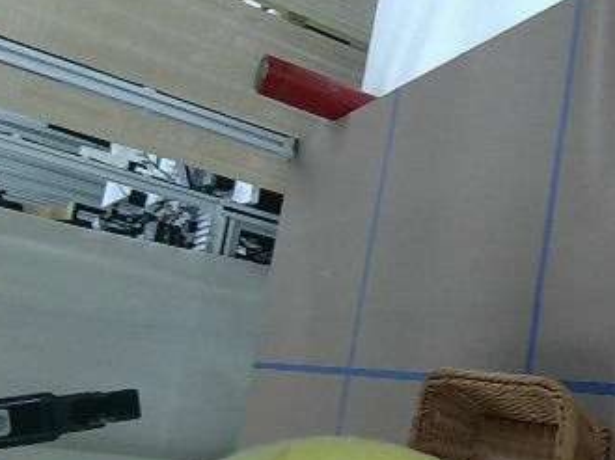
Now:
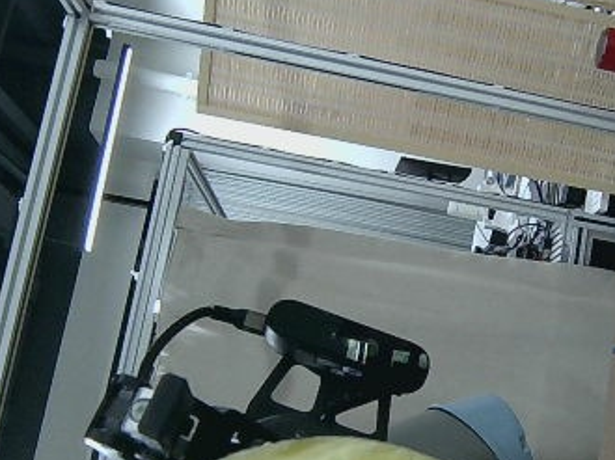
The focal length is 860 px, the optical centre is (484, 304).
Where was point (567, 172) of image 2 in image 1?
[216, 161]
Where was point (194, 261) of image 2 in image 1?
out of view
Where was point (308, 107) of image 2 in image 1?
out of view
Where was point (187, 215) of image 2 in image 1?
out of view
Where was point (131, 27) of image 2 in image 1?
out of view
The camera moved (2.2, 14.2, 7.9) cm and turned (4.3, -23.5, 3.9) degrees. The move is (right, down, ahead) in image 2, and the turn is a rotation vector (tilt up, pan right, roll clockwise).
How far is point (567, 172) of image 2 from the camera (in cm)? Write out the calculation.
Same point in image 1: (216, 161)
Lens distortion: small
With the camera's turn undone = (216, 161) rotated by (-4.3, 23.5, -3.9) degrees = (571, 238)
Shift in y = 238 − 172 = 66 px
Pixels from centre = 238 − 304 = -66 px
Depth = (focal length × move down − pixels from centre × move ahead) / shift = (860 × 14.2 − (-66) × 7.9) / 66 = (12212 − (-521.4)) / 66 = 12733.4 / 66 = 192.9 cm
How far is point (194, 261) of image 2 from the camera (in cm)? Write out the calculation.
Same point in image 1: out of view, so can't triangulate
Depth ≈ 182.7 cm
